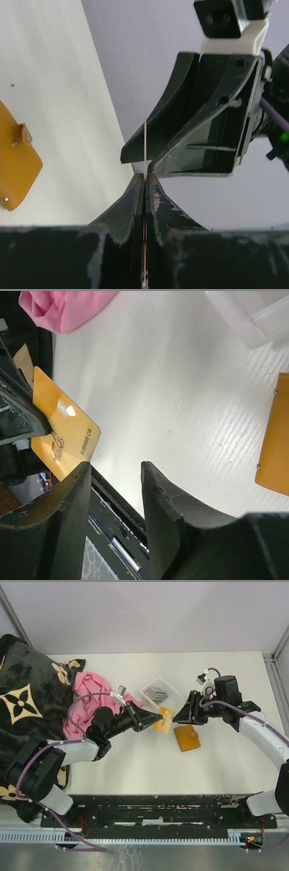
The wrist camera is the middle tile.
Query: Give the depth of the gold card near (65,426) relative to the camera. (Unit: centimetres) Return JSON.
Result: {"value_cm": 14.9}
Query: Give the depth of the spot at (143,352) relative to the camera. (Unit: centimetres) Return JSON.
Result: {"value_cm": 34.9}
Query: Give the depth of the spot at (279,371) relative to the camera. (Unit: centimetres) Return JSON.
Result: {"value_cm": 24.3}
